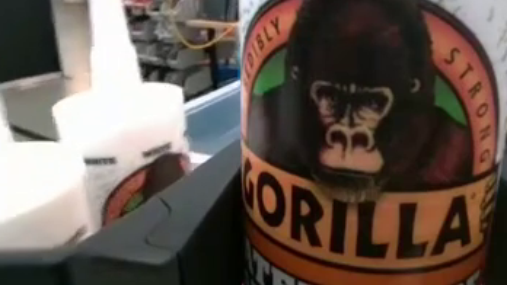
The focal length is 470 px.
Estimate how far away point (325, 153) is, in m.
0.06
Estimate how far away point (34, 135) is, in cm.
317.3
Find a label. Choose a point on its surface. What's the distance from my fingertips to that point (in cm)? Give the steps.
Where the fingertips would meet: at (357, 162), depth: about 11.0 cm
Label: at (370, 92), depth: about 6.0 cm
Forward = object depth - fingertip depth = 6.0 - 11.0 = -5.0 cm
Right of the fingertips: about -0.3 cm
Down from the fingertips: about -1.7 cm
Distance = sqrt(forward^2 + right^2 + down^2) = sqrt((-5.0)^2 + (-0.3)^2 + (-1.7)^2) = 5.3 cm
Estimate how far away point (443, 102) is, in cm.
6.1
